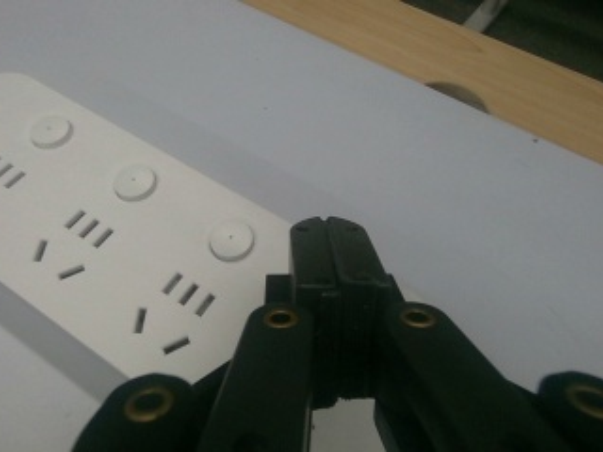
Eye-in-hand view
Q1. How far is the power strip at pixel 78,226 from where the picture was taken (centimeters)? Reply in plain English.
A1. Seen from the camera, the power strip at pixel 78,226 lies at a depth of 13.0 cm.

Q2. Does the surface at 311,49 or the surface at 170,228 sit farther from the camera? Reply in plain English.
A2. Comparing the surface at 170,228 and the surface at 311,49, the more distant object is the surface at 311,49.

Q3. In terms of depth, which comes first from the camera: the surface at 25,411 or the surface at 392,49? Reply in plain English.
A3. Between the surface at 25,411 and the surface at 392,49, the one that comes first in depth is the surface at 25,411.

